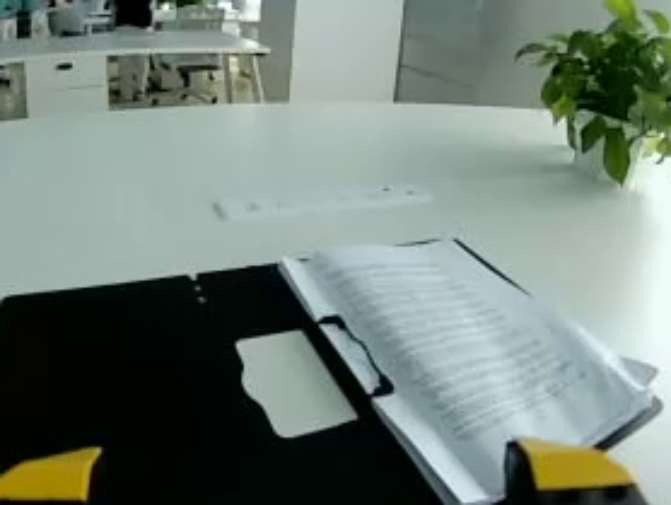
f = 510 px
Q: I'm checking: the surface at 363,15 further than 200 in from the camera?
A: No.
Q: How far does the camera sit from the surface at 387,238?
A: 22.8 in.
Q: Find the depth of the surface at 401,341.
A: 15.5 in.
